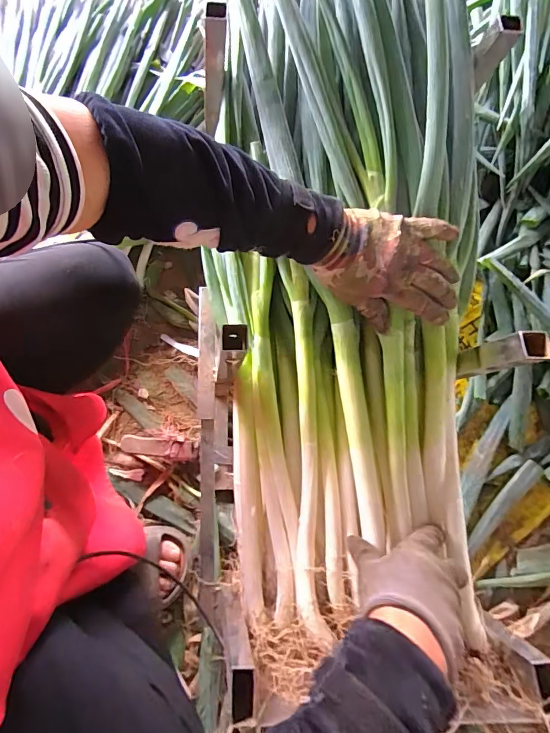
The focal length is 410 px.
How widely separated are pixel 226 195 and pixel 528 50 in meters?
0.81

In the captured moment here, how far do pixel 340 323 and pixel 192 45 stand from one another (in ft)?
2.53

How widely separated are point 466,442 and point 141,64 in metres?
1.01

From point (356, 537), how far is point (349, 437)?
0.10 metres

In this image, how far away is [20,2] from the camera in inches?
30.00

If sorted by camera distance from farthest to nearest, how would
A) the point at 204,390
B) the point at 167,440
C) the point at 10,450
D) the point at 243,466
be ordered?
the point at 167,440
the point at 204,390
the point at 243,466
the point at 10,450

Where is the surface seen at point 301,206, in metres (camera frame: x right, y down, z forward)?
(0.023, -0.155, 0.369)

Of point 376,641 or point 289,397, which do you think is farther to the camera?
point 289,397

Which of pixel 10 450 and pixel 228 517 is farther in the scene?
pixel 228 517

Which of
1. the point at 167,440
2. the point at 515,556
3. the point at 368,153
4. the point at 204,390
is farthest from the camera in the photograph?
the point at 515,556

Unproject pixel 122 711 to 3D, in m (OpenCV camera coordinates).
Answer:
(-0.117, 0.244, 0.339)

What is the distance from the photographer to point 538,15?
0.74m

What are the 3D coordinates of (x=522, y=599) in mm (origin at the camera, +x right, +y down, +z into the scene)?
(381, 352, 800)

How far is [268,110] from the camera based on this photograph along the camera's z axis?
44.6 cm

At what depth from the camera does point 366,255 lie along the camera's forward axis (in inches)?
16.50

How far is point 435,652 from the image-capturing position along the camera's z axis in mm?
359

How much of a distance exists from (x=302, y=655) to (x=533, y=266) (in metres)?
0.76

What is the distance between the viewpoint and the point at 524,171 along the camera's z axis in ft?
2.60

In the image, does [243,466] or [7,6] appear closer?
[243,466]

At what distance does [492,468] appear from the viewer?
82.6 centimetres

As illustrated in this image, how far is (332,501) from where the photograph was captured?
0.50 metres

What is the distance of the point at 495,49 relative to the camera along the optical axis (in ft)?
1.43

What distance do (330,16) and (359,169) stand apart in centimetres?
18.1
